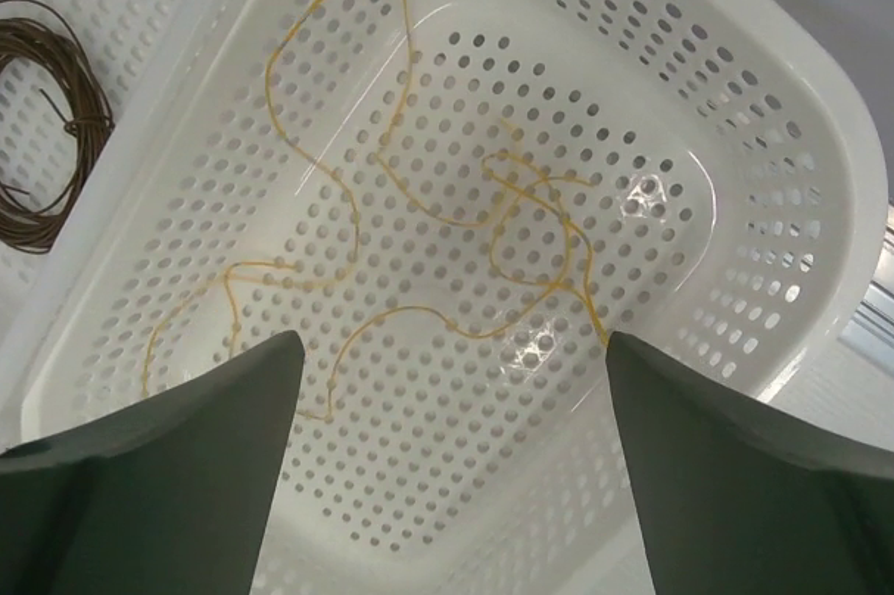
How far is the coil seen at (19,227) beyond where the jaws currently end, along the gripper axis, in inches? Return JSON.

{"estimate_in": 6.6}

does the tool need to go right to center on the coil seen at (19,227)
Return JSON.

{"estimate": false}

